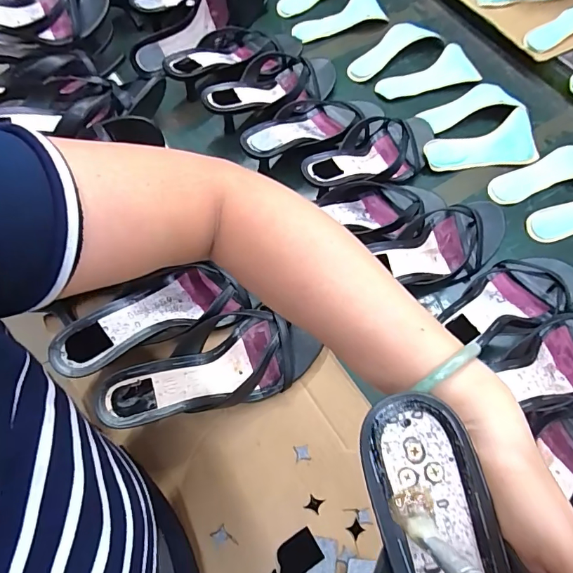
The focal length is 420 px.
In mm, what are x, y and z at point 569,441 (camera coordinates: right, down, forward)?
(313, 172, 451)

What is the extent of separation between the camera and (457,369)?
0.737 ft

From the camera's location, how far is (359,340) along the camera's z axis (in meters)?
0.242

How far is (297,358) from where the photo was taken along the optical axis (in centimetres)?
44.6

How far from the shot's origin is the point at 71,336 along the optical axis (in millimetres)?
404

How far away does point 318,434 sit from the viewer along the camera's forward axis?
42.4 cm

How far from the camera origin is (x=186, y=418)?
1.403ft

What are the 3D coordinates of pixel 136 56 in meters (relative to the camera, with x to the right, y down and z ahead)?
(-0.232, -0.355, 0.665)

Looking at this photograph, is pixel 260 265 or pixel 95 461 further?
pixel 260 265

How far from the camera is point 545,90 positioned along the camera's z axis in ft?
2.342

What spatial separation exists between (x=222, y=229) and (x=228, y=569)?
31.4 centimetres

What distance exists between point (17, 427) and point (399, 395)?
0.177m

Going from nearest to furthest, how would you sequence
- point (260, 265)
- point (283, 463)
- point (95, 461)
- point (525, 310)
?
point (95, 461)
point (260, 265)
point (283, 463)
point (525, 310)

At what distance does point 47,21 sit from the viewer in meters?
0.577

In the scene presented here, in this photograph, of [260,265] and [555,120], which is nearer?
[260,265]

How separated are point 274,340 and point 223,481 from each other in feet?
0.478

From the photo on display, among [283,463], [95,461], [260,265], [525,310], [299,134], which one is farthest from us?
[299,134]

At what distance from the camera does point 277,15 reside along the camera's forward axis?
785 millimetres

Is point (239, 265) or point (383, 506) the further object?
point (239, 265)

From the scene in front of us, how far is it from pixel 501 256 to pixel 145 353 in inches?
18.06

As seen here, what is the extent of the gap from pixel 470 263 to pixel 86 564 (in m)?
0.495

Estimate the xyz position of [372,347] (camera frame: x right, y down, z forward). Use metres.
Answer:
(0.050, 0.035, 0.238)

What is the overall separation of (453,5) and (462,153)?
15.36 inches
